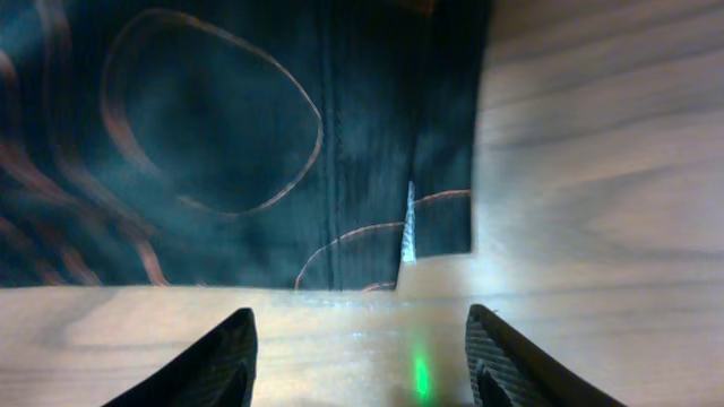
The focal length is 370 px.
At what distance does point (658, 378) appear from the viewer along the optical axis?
0.174m

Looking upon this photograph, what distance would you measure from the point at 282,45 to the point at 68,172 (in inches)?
2.98

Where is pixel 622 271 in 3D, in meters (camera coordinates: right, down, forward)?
(0.088, 0.023, 0.122)

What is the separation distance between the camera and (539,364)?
0.063 metres

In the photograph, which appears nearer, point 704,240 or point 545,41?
point 545,41

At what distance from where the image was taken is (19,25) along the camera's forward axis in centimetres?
7.6

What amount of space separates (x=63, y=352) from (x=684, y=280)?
27.3 cm

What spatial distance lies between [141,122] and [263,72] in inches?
1.40

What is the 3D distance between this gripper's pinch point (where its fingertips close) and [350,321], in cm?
5.9

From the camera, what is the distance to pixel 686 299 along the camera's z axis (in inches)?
5.13

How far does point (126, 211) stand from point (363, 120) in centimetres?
8.1

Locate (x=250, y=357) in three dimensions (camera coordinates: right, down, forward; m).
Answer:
(-0.026, 0.038, 0.089)

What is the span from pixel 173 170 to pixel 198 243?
0.102 feet

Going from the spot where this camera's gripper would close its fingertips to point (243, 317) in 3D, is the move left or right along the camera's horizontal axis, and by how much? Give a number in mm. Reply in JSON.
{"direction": "left", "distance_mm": 26}

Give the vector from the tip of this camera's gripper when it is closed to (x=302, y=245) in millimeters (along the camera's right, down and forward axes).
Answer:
(-18, -20, 26)

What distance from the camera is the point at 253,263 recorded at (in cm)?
12.8

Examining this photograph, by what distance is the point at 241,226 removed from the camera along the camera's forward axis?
115 mm

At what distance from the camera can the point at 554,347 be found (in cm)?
15.9

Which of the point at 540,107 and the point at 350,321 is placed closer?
the point at 540,107

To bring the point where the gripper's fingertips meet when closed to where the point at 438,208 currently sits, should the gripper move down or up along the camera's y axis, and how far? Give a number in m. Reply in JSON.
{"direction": "up", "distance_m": 0.033}

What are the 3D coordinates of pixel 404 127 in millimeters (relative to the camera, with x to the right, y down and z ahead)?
(11, -18, 89)

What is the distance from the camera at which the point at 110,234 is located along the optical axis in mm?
121

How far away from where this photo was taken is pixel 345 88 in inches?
3.25

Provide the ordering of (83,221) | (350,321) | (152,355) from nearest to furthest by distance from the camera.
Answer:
(83,221), (350,321), (152,355)

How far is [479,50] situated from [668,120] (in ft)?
0.160

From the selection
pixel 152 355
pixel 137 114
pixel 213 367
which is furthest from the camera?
pixel 152 355

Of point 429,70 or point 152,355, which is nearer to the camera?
point 429,70
